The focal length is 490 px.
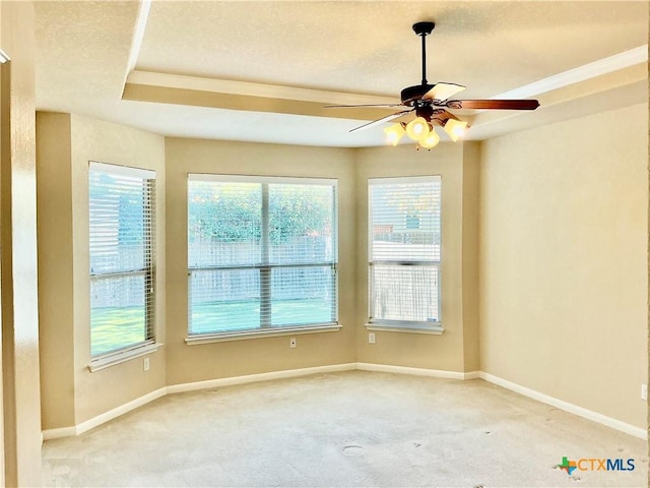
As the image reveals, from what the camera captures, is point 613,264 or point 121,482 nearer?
point 121,482

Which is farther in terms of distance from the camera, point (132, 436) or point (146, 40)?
point (132, 436)

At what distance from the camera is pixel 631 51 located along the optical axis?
10.4ft

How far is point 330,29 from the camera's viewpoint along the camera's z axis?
9.18ft

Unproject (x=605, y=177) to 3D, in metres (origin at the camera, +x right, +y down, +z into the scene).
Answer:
(2.28, -0.54, 4.02)

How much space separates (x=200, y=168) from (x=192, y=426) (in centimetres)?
248

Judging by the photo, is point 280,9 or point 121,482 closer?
point 280,9

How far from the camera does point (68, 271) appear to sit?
12.9ft

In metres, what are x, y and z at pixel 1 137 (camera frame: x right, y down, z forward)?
(-0.52, -0.17, 0.80)

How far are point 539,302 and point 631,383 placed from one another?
3.42 feet

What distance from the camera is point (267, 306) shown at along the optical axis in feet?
17.8

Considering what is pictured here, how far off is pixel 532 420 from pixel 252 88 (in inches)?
140

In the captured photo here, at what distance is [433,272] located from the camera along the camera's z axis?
5465 millimetres

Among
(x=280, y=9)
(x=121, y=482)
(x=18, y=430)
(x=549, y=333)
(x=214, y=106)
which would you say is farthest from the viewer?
(x=549, y=333)

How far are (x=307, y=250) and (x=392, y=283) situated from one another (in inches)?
41.0

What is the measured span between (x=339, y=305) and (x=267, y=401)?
1477mm

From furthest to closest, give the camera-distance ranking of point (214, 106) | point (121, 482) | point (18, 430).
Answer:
1. point (214, 106)
2. point (121, 482)
3. point (18, 430)

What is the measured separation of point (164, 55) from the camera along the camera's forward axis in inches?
125

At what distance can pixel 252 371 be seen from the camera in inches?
209

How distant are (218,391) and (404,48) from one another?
3.63 meters

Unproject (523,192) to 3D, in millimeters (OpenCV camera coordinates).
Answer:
(1938, -501, 4828)

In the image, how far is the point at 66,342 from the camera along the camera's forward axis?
3926 millimetres

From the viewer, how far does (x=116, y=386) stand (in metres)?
4.35
